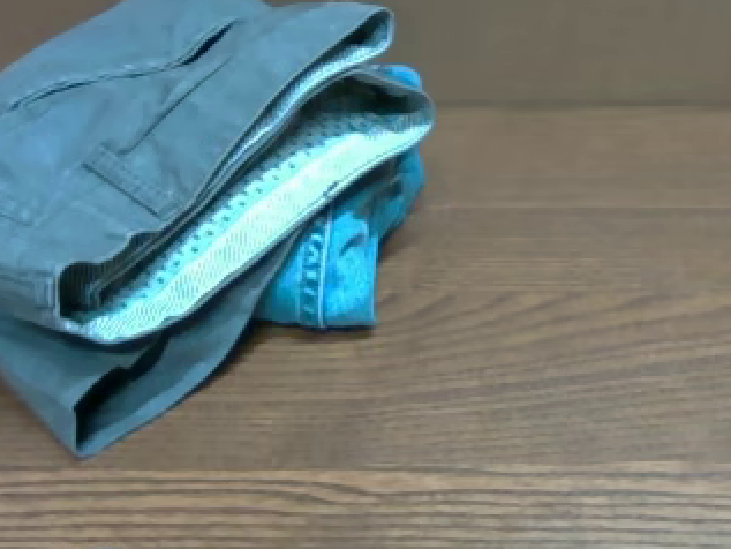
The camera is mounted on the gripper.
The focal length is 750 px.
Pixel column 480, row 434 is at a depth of 0.318 m.
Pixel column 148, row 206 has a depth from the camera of 0.345 m.
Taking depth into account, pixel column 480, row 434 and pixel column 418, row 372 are 0.049 m apart.
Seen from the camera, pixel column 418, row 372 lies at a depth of 0.354 m.
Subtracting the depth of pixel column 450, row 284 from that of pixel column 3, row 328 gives -0.075 m.
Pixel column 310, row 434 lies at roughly 0.329 m from the camera.
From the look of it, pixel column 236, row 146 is 0.354 m from the camera.
